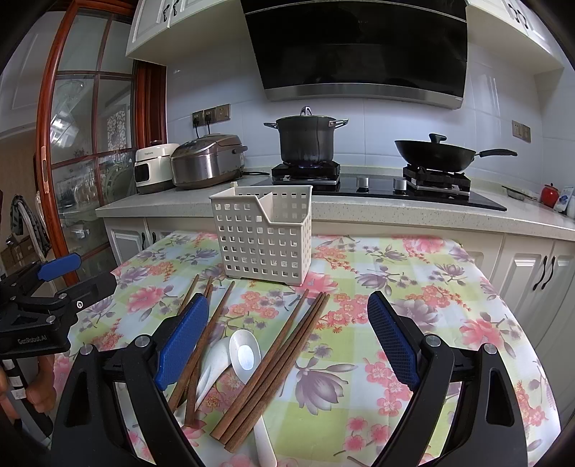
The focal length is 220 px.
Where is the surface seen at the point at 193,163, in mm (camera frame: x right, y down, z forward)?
(-359, -276, 746)

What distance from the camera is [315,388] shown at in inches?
7.14

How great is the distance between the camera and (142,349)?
6.3cm

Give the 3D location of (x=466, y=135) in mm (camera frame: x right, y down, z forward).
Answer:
(873, -501, 742)

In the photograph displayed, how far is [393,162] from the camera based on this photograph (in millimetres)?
919

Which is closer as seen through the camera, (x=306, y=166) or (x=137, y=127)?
(x=306, y=166)

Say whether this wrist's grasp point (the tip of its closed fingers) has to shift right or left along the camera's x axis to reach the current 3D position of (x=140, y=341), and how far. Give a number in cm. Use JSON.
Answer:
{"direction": "left", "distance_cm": 6.1}

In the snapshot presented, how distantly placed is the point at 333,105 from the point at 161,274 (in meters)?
0.967

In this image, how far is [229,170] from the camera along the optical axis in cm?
86.8

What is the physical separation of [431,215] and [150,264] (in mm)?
640

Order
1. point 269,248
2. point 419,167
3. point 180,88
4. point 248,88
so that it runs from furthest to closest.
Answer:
1. point 180,88
2. point 248,88
3. point 419,167
4. point 269,248

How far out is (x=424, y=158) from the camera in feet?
1.849

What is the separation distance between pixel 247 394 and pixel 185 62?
157.7 cm

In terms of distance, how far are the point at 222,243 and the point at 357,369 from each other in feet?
0.909

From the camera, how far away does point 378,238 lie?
1.586 ft

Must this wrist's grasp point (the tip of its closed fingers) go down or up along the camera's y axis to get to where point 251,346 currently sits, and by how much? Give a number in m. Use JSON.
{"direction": "down", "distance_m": 0.082}

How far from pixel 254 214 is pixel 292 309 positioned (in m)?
0.146

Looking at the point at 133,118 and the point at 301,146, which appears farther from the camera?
the point at 133,118

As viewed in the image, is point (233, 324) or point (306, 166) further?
point (306, 166)

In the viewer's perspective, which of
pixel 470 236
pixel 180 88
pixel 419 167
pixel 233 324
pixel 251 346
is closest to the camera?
pixel 251 346

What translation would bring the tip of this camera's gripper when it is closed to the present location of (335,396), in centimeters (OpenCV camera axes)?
(4.3, 11.6, 4.1)

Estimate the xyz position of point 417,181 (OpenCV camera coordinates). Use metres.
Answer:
(0.399, -0.174, 0.594)

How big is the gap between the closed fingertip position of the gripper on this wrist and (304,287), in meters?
0.226

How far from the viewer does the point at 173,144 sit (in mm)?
909

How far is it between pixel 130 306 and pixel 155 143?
90.9 centimetres

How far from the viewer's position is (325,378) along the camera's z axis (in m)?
0.192

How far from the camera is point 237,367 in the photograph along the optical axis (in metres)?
0.197
